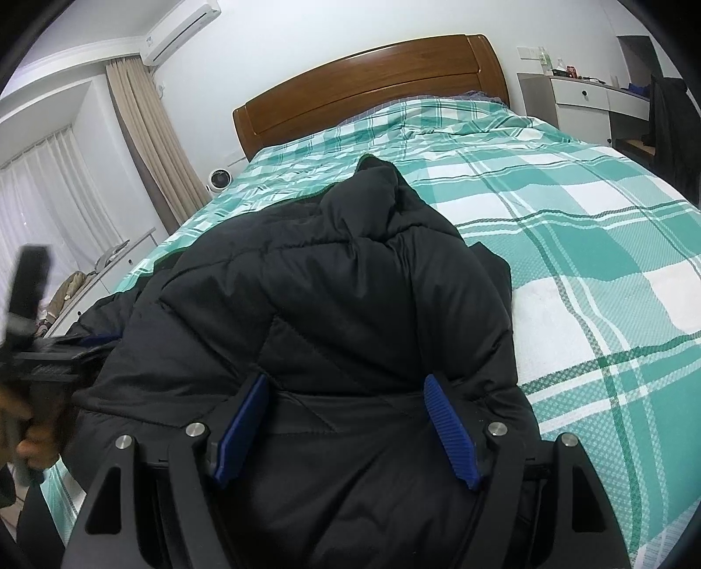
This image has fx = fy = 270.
<question>What's the spatial distance between the spot at pixel (322, 280) and the spot at pixel (348, 335)?
1) 4.9 centimetres
2) 2.5 centimetres</question>
<answer>2</answer>
<question>How far apart, point to point, are the spot at pixel (164, 307) and the spot at pixel (513, 164)?
1) 22.9 centimetres
2) 11.5 centimetres
3) 45.5 centimetres</question>
<answer>3</answer>
<question>am i right that the spot at pixel (465, 142) is further from camera than the spot at pixel (348, 335)
1) No
2) Yes</question>
<answer>2</answer>
<question>Compared with the spot at pixel (322, 280), is the spot at pixel (513, 164) closer to the camera?
1) Yes
2) No</question>
<answer>2</answer>
<question>Where along the depth axis is the spot at pixel (341, 200), counting from the camera?
1) 59.7 centimetres
2) 27.4 centimetres
3) 5.8 centimetres
4) 12.6 centimetres</question>
<answer>4</answer>
<question>Tell me if the spot at pixel (415, 436) is beyond 4 centimetres from the camera.
1) No
2) Yes</question>
<answer>2</answer>
